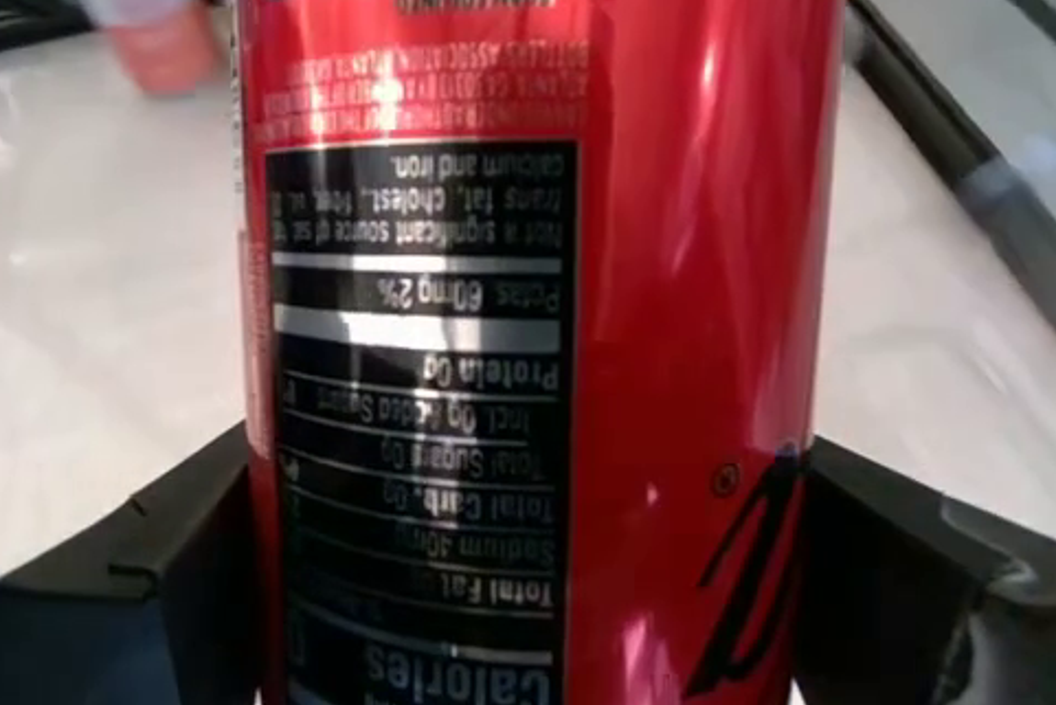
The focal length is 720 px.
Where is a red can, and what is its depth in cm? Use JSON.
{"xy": [538, 102], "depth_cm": 6.2}
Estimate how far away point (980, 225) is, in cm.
37.0
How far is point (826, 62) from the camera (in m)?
0.07
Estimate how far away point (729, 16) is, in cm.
6.4
